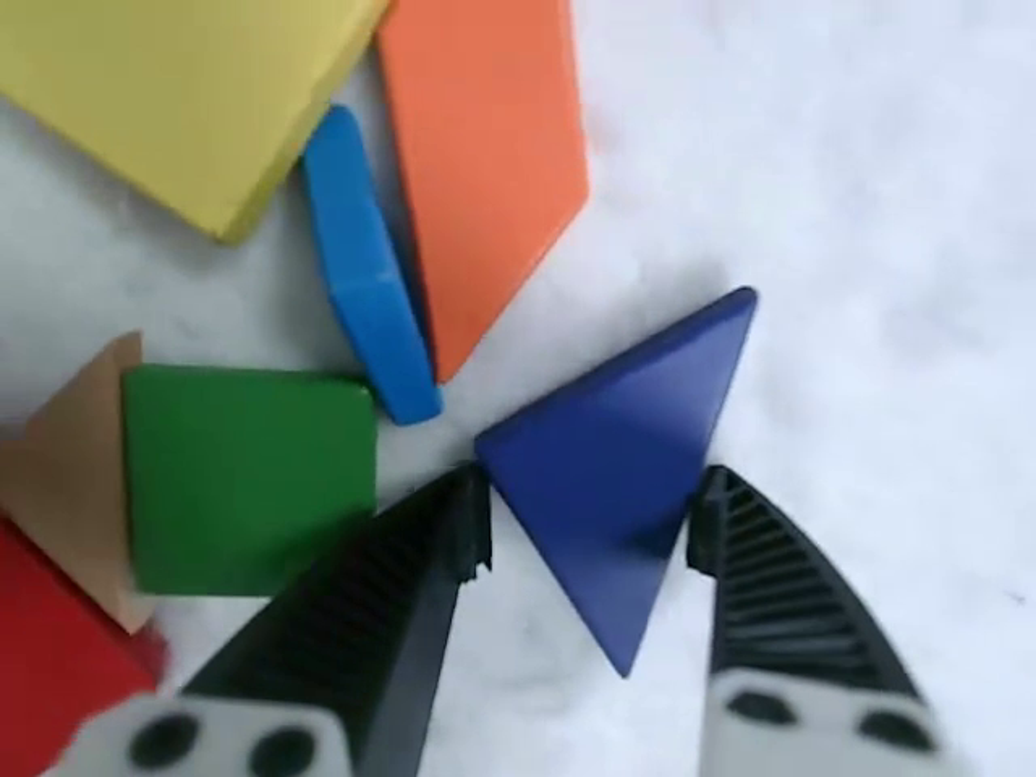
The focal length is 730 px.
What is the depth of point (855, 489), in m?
0.118
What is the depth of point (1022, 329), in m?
0.112
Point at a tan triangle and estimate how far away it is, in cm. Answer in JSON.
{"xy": [62, 484], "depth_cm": 11.1}
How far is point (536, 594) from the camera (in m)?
0.124
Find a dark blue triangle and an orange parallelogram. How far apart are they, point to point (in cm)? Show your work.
Dark blue triangle: at (599, 465), depth ≈ 11.2 cm
Orange parallelogram: at (479, 73), depth ≈ 9.9 cm
Difference in the image plane ≈ 5.7 cm
Depth difference = 11.2 - 9.9 = 1.3 cm
Distance = √(difference in the image plane² + depth difference²) = √(5.7² + 1.3²) = 5.8 cm
